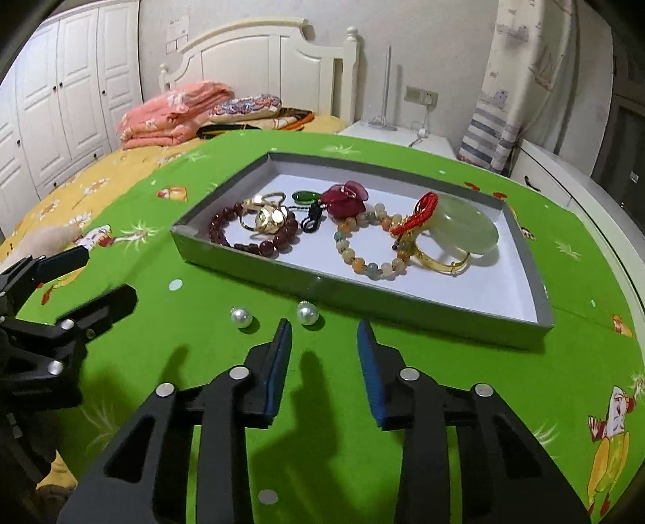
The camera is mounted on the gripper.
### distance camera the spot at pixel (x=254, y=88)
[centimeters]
122 cm

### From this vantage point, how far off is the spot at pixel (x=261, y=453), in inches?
4 in

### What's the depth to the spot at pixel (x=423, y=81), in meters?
0.96 m

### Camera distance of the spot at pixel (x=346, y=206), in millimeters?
216 mm

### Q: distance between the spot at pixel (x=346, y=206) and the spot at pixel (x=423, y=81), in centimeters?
128 cm

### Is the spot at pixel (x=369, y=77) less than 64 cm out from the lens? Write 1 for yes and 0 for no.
0

